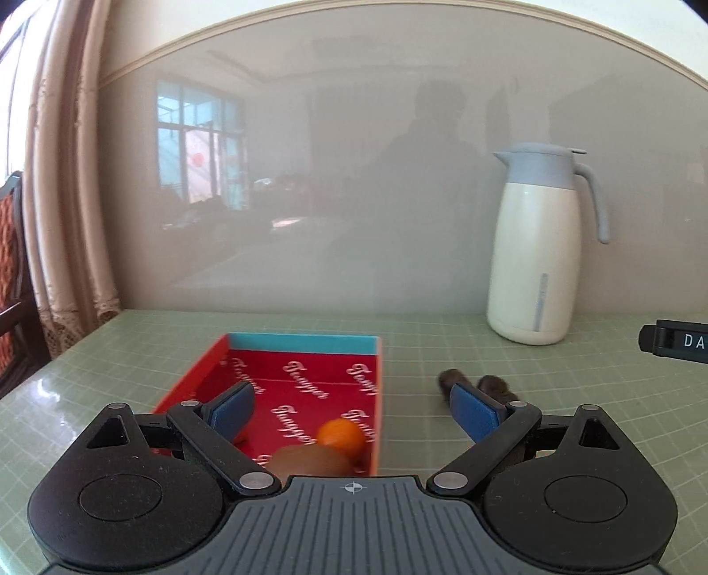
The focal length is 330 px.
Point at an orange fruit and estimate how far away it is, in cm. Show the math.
Location: (343, 436)
Edge pixels: (322, 425), (365, 450)
Size in pixels = √((365 - 322)² + (450 - 425)²) = 50 px
Real size ≈ 3.7 cm
Distance = focal length · real size / size in pixels = 330 · 3.7 / 50 = 24.4 cm
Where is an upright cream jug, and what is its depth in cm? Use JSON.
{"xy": [533, 261], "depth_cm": 36.6}
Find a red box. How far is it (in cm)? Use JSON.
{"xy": [305, 385], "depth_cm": 34.3}
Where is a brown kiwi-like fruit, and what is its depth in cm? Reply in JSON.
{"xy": [310, 460], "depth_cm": 19.3}
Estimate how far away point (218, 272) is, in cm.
57.0
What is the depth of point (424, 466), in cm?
23.7
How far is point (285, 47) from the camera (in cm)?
41.9
